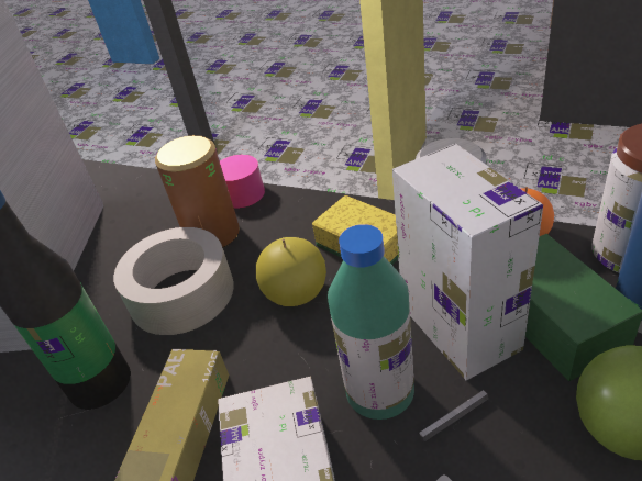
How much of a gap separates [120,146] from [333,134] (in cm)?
92.4

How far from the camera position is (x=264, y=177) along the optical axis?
85.65 inches

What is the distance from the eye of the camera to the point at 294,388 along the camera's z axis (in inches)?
17.90

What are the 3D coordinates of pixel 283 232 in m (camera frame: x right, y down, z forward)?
(-0.045, -0.010, 0.695)

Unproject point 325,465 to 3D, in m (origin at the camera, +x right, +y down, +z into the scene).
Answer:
(0.003, 0.156, 0.403)

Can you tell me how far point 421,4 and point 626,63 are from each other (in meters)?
0.72

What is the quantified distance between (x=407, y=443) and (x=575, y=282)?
201 millimetres

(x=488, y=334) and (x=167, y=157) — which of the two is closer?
(x=488, y=334)

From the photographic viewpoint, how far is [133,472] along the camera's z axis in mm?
442

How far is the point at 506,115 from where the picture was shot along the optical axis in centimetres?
226.4

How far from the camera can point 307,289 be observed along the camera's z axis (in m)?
0.57

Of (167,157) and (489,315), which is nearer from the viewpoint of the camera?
(489,315)

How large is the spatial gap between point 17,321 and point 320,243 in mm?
315

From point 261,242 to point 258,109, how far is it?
200.1 centimetres

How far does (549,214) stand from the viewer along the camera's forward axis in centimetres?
59.0

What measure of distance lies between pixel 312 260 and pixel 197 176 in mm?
158

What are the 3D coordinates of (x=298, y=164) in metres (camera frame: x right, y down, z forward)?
(-0.085, -0.289, 2.211)

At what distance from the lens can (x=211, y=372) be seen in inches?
19.89

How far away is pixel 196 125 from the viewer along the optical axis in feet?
7.26

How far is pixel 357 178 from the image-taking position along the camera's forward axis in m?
2.09
